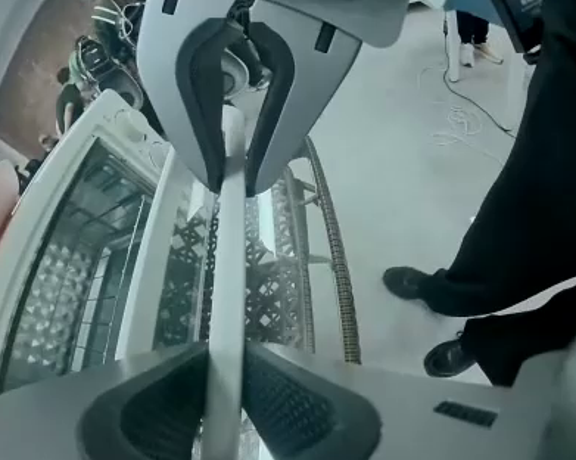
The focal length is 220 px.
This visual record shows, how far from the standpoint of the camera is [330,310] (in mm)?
882

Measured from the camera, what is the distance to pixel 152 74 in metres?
0.075

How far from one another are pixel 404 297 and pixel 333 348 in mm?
328

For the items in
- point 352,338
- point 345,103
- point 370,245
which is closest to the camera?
point 352,338

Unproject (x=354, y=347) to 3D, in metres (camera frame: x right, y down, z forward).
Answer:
(0.077, 0.126, 0.234)

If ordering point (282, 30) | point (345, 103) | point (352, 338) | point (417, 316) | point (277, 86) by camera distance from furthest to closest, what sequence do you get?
point (345, 103) > point (417, 316) > point (352, 338) > point (277, 86) > point (282, 30)

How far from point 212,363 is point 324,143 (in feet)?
4.410

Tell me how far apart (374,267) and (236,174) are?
888mm

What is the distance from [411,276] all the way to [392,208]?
0.305 meters

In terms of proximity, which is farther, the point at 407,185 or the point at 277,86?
the point at 407,185

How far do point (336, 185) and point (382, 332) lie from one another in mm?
688

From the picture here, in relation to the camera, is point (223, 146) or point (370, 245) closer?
point (223, 146)

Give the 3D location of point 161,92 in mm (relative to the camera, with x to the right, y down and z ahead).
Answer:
(-54, -65, 81)

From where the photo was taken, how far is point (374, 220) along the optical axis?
0.999 m

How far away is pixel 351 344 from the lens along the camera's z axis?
0.236 m

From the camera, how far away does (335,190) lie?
3.684 ft

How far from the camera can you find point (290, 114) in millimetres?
99

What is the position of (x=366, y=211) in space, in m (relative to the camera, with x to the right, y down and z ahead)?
(0.352, -0.082, 1.029)

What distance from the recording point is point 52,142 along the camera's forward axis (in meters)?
2.012

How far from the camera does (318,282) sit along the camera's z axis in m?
0.942

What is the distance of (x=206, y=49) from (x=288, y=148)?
0.209 ft

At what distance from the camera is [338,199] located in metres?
1.094

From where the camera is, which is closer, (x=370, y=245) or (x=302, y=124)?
(x=302, y=124)
